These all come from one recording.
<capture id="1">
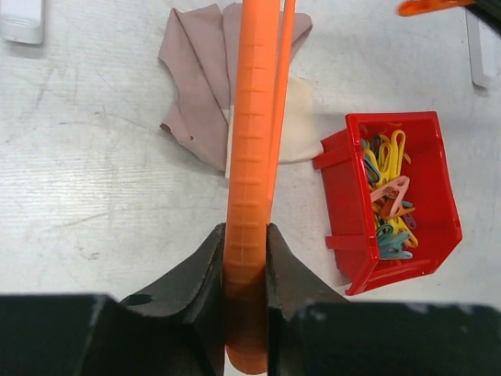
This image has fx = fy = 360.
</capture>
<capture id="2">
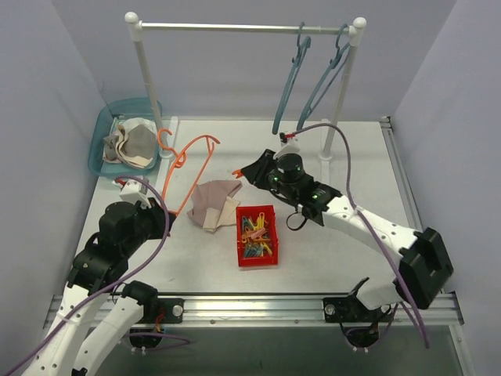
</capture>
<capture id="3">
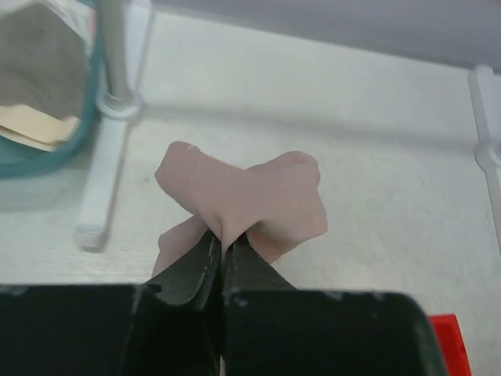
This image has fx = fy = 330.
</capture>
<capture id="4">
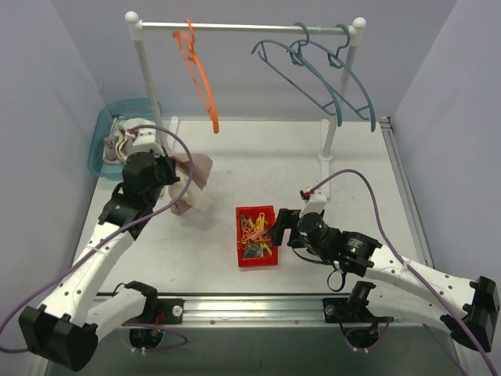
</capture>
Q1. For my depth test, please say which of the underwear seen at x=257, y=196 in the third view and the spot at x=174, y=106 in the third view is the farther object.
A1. spot at x=174, y=106 in the third view

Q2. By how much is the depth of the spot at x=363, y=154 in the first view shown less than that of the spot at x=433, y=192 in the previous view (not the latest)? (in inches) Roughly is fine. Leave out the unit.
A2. 6

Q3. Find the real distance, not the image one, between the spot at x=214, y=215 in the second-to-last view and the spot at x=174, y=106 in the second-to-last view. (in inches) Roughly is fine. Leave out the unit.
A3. 15

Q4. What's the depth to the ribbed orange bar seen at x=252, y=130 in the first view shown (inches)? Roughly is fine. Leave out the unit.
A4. 4

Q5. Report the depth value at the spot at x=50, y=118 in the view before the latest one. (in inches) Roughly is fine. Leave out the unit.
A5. 14

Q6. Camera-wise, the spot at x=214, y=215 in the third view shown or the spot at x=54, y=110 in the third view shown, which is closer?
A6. spot at x=214, y=215 in the third view shown

